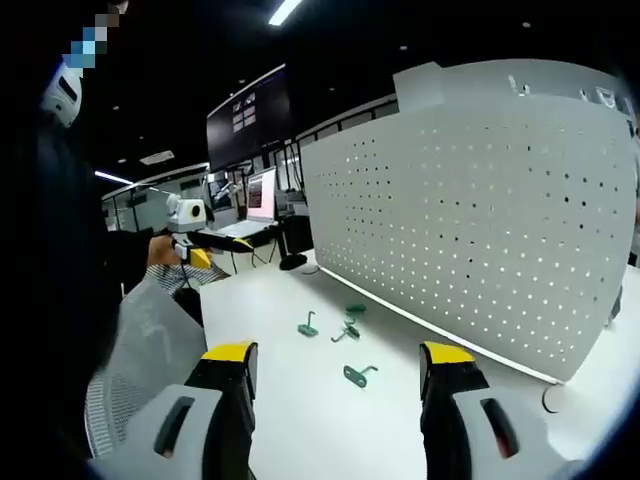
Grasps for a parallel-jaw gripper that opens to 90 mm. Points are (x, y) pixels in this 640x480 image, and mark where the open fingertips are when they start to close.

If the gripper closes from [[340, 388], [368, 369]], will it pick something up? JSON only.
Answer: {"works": true}

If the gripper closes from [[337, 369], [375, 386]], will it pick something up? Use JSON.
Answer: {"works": true}

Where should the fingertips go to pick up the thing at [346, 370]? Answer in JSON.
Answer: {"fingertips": [[341, 369], [370, 387]]}

